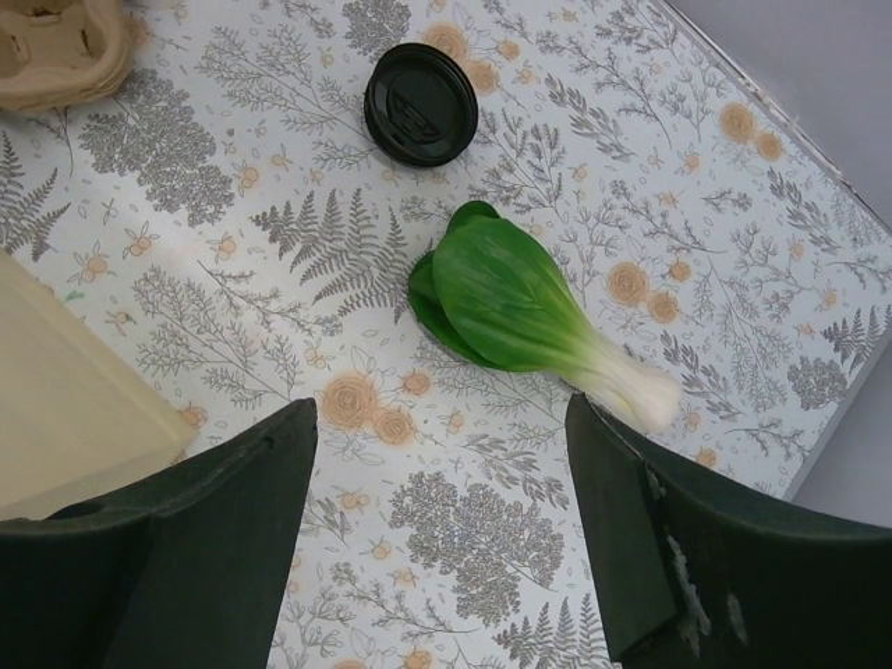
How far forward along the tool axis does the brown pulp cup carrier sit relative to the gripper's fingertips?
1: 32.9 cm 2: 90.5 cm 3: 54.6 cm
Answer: 1: 32.9 cm
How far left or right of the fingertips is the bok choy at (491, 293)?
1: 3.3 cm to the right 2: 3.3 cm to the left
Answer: 1: 3.3 cm to the right
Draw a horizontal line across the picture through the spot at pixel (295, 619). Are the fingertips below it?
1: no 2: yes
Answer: 1: no
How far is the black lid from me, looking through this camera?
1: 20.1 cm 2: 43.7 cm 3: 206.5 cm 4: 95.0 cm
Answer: 2: 43.7 cm
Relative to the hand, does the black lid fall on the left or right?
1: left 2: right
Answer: 1: left
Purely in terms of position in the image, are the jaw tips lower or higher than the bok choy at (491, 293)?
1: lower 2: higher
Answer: 1: lower
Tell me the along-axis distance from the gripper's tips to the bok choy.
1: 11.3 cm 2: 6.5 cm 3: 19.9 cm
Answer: 3: 19.9 cm
